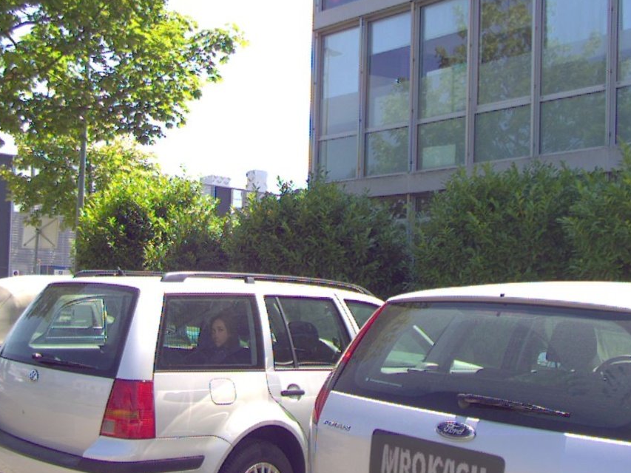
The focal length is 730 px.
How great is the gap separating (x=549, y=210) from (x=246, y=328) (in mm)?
6295

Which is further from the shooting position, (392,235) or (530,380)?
(392,235)

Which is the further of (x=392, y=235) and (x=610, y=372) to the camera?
(x=392, y=235)

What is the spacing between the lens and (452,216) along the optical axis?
33.2ft

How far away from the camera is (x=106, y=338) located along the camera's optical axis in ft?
11.5

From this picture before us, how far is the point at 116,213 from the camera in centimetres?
1403

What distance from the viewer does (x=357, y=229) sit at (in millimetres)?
10649

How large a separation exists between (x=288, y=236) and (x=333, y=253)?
0.70 meters

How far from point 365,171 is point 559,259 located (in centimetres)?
641

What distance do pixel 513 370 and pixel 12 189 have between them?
59.5 ft

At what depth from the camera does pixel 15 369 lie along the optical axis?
3.68 meters

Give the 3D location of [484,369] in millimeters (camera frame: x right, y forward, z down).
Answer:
(706, 3152, 546)

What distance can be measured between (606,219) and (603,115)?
4.83m

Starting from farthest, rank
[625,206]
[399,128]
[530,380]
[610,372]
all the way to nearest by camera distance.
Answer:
1. [399,128]
2. [625,206]
3. [530,380]
4. [610,372]

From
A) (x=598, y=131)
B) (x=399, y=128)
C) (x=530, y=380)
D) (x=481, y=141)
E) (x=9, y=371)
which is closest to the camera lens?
(x=530, y=380)

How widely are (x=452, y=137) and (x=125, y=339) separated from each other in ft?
37.9

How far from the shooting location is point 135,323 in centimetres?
345

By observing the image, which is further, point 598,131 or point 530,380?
point 598,131

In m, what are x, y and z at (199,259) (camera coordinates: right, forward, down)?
(-2.01, 12.35, 0.37)

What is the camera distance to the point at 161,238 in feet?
43.5

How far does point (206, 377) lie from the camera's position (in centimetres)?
361

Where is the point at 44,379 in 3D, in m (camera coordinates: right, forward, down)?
(-1.38, 3.55, 0.70)

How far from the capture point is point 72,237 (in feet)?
45.8
